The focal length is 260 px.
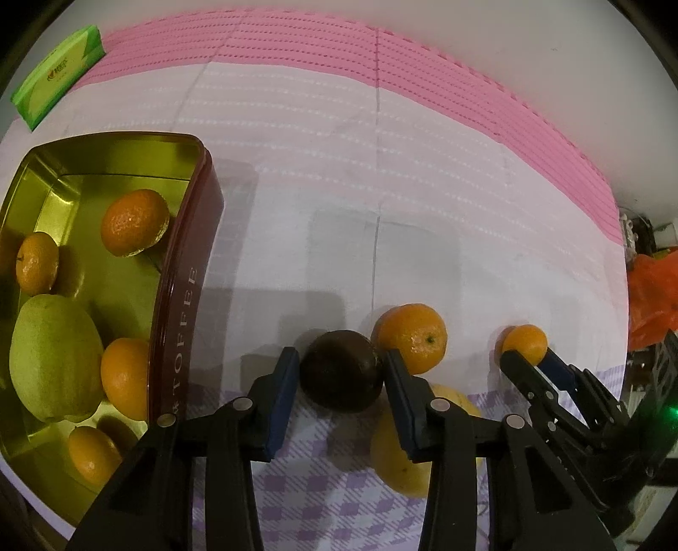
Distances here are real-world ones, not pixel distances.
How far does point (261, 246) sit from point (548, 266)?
0.27 m

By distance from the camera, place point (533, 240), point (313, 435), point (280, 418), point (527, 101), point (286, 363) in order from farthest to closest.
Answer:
point (527, 101), point (533, 240), point (313, 435), point (286, 363), point (280, 418)

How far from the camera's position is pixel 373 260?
0.15 metres

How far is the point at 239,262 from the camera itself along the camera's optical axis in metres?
0.13

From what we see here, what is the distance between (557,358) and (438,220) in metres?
0.15

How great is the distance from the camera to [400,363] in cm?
10.1

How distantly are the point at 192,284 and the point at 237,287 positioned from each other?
0.03 m

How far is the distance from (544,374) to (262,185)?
0.25 m

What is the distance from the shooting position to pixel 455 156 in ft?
0.62

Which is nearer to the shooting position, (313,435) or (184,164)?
(184,164)

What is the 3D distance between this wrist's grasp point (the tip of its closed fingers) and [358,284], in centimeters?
4.2

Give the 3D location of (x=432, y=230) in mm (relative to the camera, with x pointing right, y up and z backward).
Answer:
(64, 39, -169)

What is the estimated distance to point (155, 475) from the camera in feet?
0.14

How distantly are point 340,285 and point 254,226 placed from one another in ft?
0.19

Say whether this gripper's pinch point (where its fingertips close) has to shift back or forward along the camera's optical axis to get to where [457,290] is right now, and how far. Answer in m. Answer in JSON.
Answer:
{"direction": "forward", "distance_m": 0.036}

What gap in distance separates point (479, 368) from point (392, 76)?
0.886 ft

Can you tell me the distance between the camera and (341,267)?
0.15m

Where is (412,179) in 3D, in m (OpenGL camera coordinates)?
(0.053, 0.078, -0.172)

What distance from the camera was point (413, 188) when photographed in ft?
0.56

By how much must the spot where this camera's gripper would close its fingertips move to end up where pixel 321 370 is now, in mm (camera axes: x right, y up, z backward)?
(-8, -1, 21)

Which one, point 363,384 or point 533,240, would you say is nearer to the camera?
point 363,384

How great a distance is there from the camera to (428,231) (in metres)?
0.17

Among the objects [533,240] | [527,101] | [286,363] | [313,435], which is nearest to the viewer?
[286,363]

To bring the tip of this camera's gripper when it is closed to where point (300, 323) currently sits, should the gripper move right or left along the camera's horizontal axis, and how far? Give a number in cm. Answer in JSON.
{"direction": "left", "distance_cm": 2.1}

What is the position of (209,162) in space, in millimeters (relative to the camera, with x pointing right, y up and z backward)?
(-58, 55, -96)

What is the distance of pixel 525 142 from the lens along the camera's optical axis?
0.23 meters

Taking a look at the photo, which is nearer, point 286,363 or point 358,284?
point 286,363
